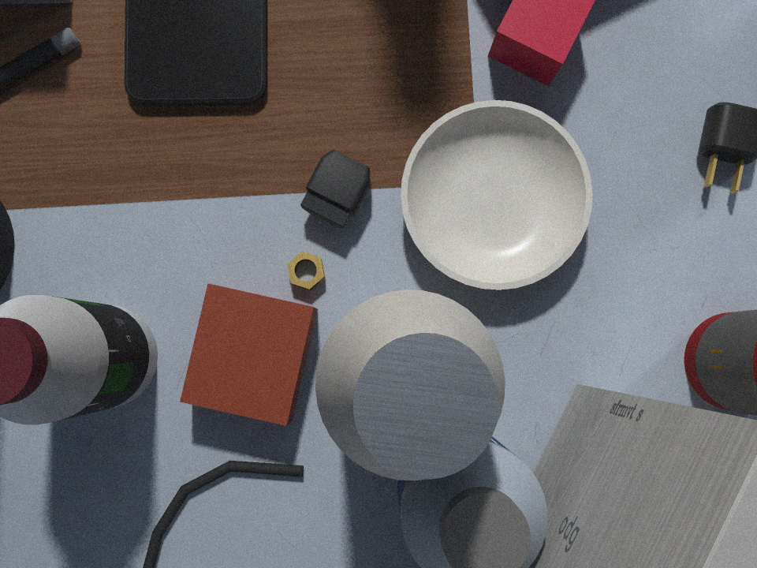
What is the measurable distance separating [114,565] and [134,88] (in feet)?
0.743

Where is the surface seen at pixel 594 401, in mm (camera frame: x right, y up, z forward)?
(92, -50, 360)

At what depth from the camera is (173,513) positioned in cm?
39.6

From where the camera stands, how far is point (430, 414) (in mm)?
174

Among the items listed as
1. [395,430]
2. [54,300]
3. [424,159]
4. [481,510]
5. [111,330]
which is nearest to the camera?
[395,430]

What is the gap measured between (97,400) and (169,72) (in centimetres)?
16.4

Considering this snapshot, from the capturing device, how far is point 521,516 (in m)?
0.285

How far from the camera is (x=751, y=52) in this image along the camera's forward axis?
41.5cm

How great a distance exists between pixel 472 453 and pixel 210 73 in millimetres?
288

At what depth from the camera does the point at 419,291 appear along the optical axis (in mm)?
268

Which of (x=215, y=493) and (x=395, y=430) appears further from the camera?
(x=215, y=493)

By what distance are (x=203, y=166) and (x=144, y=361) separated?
0.325ft

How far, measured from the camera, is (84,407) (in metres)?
0.331

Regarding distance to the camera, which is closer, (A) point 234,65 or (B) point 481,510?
(B) point 481,510

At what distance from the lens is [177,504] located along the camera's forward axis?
39.6 centimetres

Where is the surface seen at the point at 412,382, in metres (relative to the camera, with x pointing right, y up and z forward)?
(0.007, -0.020, 0.175)

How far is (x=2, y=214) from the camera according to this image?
1.324ft
